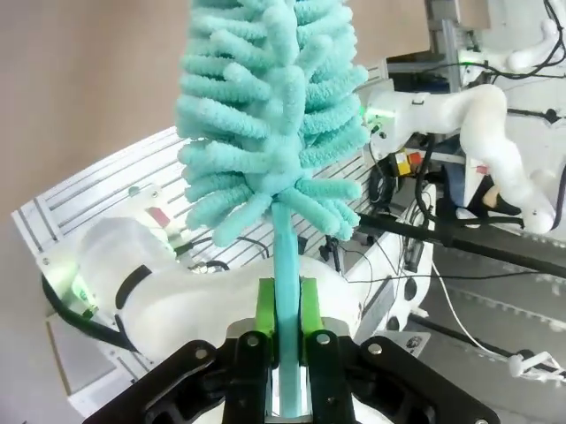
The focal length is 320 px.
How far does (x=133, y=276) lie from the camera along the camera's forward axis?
0.321 meters

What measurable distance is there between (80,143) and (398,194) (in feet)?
3.265

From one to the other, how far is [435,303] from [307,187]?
3212 millimetres

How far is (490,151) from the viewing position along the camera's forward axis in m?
0.655

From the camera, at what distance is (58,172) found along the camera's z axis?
0.280 m

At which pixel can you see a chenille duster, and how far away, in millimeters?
(266,116), 104 millimeters

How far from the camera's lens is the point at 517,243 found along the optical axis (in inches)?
122.57

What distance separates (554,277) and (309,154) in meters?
3.834

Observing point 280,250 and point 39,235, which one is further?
point 39,235

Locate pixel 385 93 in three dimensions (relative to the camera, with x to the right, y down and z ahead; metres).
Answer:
(0.297, -0.363, 0.861)

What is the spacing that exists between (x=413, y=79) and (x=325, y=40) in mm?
2309

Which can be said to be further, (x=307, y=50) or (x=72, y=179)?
(x=72, y=179)

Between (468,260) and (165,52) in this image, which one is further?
(468,260)

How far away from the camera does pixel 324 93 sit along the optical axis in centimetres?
10.9

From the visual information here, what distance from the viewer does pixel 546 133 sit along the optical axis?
249.0cm

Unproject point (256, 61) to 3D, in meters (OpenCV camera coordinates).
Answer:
(-0.009, -0.052, 0.098)

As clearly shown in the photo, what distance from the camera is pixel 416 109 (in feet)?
2.575

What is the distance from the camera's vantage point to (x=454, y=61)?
151.8cm
